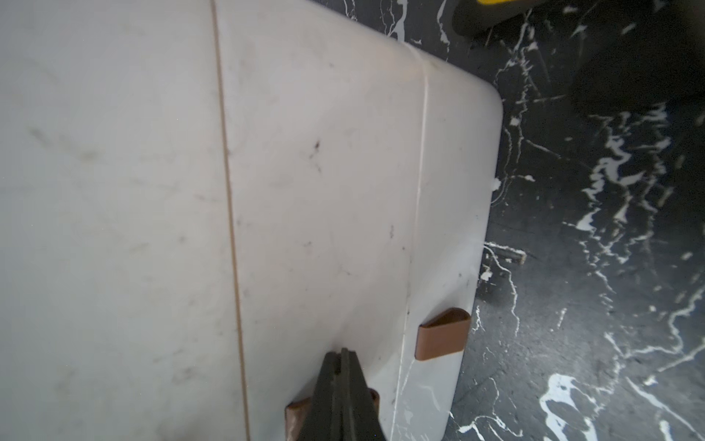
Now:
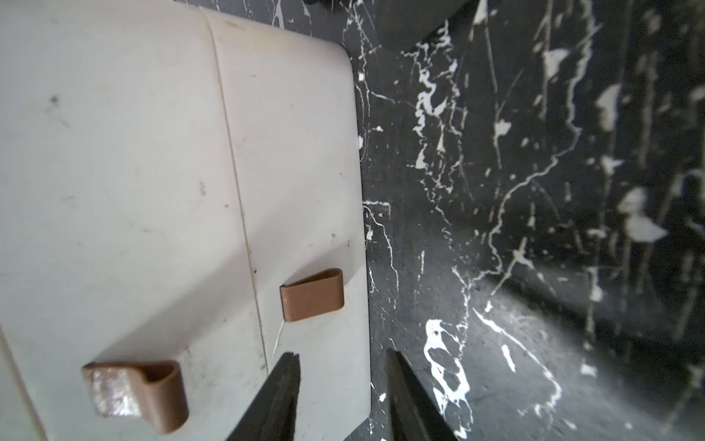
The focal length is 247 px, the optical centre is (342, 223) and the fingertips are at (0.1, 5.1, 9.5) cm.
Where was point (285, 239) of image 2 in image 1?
[430, 280]
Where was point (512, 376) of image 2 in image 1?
out of view
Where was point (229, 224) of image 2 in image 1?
[401, 266]
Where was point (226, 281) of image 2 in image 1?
[388, 322]
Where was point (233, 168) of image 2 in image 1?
[414, 212]
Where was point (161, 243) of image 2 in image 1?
[355, 285]
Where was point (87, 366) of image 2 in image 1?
[289, 406]
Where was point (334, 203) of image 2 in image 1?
[467, 244]
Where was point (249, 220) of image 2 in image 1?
[414, 262]
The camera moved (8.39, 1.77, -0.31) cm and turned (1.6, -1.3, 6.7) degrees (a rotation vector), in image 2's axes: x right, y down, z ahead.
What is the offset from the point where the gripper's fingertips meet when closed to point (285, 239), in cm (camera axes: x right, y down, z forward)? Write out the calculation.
Same point in image 1: (430, 280)
Lens distortion: small
Without the rotation = (430, 280) rotated by (-1.6, 1.3, -6.7) degrees = (444, 277)
Parallax in x = 444 - 285 = 159 px
Pixels from centre = 444 - 342 = 102 px
Depth = (focal length * move right - pixels from centre * move ahead) / parallax = (247 * 8.39 - 102 * (-0.31)) / 159 = (2072.33 - (-31.62)) / 159 = 2103.95 / 159 = 13.2 cm
Right of the camera = (x - centre x) * depth / focal length = (285 - 342) * 13.2 / 247 = -3.0 cm
Down from the camera = (y - centre y) * depth / focal length = (239 - 223) * 13.2 / 247 = 0.9 cm
From the fingertips = (right, down, depth) - fingertips = (-3.0, 0.9, 13.2) - (0.1, 5.1, 9.5) = (-3.1, -4.2, 3.7) cm
Is that point where the fingertips would close? no
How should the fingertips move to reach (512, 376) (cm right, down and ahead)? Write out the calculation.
Same point in image 1: out of view, so can't triangulate
Depth by eye: about 10.7 cm
Right of the camera: about 7.4 cm
Down from the camera: about 6.2 cm
From the fingertips = (right, down, depth) - fingertips = (7.4, 6.2, 10.7) - (0.1, 5.1, 9.5) = (7.3, 1.1, 1.2) cm
Is that point where the fingertips would close? no
